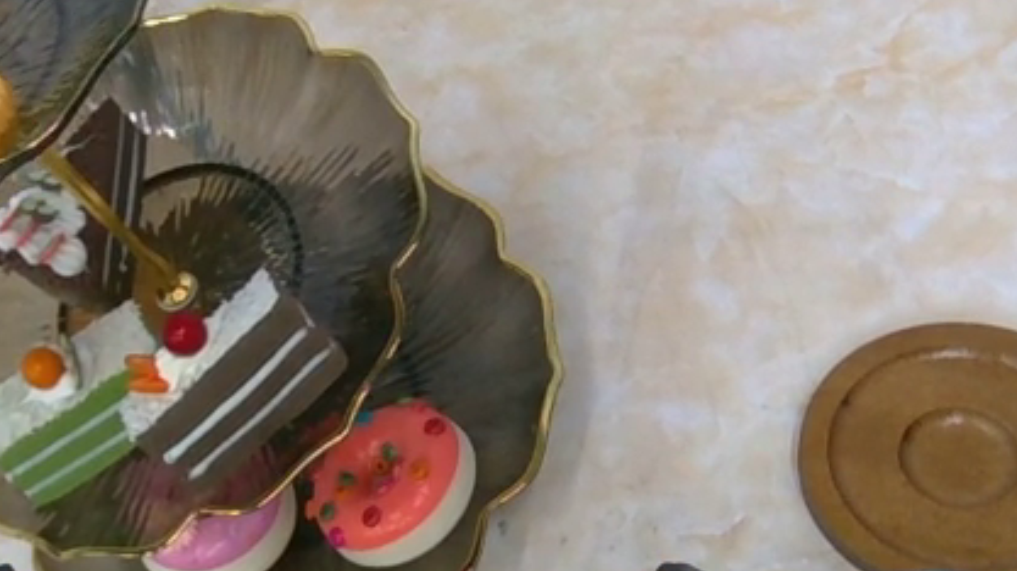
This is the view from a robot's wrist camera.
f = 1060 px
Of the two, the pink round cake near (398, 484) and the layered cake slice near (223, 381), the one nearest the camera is the layered cake slice.
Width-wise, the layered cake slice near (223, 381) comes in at 6.4 cm.
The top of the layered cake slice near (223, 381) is 16.5 cm above the table.
